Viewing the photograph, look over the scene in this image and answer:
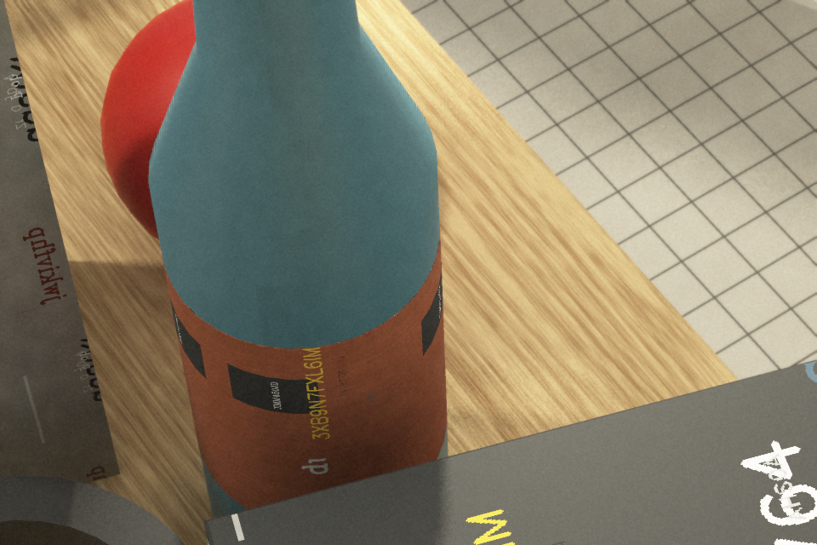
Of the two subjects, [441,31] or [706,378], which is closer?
[706,378]

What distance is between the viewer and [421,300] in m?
0.535

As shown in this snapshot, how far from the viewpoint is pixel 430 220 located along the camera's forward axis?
52.1 centimetres

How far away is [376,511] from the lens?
1.725 ft

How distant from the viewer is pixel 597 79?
1.833m

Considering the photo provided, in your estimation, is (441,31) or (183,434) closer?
(183,434)

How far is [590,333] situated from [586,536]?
14.6 cm

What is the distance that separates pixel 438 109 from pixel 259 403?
183 millimetres

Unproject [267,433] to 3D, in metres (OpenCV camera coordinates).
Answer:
(-0.031, 0.035, 0.554)

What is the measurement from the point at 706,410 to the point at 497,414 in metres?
0.118

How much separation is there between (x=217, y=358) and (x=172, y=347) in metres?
0.127

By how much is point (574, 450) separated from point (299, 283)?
2.86 inches

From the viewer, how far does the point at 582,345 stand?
0.659m

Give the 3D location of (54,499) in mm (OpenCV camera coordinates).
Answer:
(-82, 52, 582)

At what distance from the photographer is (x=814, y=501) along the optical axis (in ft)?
1.718

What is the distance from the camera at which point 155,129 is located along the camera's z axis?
2.072 feet

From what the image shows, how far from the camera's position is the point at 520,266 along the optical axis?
67.5 cm

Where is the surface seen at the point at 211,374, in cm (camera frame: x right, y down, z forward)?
(-4.3, 2.2, 54.6)

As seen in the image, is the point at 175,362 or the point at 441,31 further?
the point at 441,31

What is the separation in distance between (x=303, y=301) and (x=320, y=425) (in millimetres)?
48

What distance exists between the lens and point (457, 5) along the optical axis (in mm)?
1878

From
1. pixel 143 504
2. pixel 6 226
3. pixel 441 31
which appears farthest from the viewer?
pixel 441 31

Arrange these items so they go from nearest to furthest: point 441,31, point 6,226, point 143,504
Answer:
point 6,226, point 143,504, point 441,31
